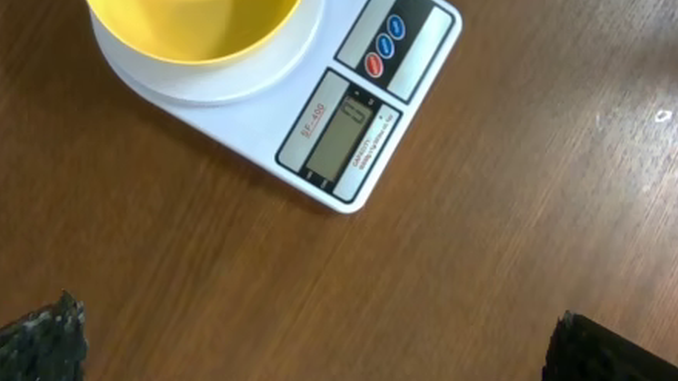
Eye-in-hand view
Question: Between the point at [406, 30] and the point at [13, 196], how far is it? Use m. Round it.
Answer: Straight line: 0.27 m.

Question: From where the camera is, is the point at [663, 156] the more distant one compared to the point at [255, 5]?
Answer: Yep.

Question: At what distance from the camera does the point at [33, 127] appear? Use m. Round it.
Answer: It's 0.32 m away.

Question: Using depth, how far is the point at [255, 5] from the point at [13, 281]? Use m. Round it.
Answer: Straight line: 0.23 m.

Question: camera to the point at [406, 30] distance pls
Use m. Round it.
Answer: Depth: 0.32 m.

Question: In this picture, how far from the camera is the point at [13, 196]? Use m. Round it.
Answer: 0.31 m.

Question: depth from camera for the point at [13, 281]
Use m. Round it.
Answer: 0.31 m or so.

